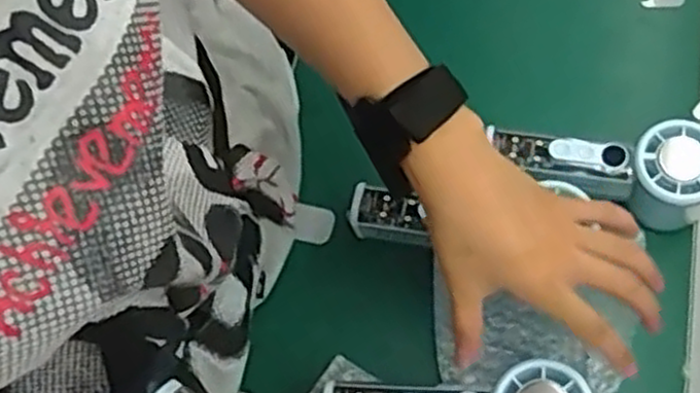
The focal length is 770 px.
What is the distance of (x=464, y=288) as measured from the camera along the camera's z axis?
1.283 feet

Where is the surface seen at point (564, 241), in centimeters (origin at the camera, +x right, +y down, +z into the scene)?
(11.4, 2.4, 38.9)

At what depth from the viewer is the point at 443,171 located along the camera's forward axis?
0.377 m

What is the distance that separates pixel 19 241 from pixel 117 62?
5.4 cm

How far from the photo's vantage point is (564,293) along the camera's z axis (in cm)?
38.7

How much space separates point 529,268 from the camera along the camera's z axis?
0.384m

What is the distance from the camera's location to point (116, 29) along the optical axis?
224 millimetres

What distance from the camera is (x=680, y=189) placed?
0.457 meters

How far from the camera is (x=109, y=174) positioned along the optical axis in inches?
8.94

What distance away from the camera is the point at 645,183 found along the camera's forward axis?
46.4cm

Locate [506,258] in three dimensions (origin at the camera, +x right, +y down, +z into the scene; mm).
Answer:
(81, 32, 381)

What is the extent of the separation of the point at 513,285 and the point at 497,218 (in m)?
0.038

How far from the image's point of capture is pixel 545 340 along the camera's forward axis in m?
0.456

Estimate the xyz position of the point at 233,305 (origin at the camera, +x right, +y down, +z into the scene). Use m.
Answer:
(-0.058, 0.059, 0.422)

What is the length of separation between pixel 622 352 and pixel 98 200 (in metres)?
0.282
